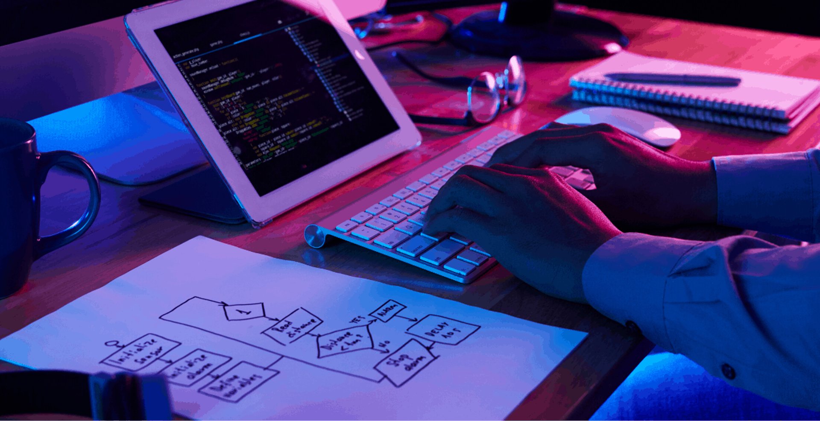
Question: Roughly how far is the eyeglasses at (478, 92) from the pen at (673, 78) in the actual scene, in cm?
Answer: ~20.1 cm

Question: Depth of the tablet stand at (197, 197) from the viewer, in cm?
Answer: ~90.9 cm

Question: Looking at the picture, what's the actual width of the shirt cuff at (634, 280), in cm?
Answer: ~6.2 cm

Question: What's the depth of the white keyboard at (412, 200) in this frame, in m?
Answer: ~0.875 m

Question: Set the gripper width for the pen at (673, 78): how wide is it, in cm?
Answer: ~0.8 cm

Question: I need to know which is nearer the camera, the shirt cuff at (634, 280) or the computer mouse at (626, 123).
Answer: the shirt cuff

